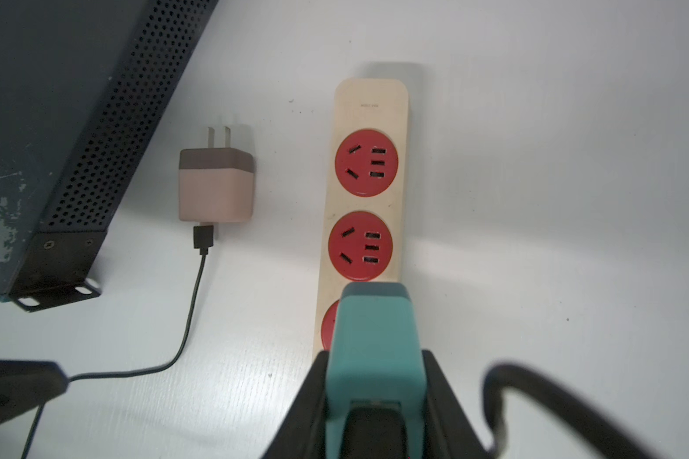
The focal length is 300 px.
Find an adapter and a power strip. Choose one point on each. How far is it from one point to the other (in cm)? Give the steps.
Adapter: pixel (215, 171), depth ≈ 18.9 cm
Power strip: pixel (367, 171), depth ≈ 17.1 cm
Difference in the image plane ≈ 9.8 cm
Depth difference = 18.9 - 17.1 = 1.8 cm
Total distance = sqrt(difference in the image plane^2 + depth difference^2) = sqrt(9.8^2 + 1.8^2) = 10.0 cm
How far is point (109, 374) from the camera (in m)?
0.21
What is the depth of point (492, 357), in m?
0.18
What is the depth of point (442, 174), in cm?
19.4
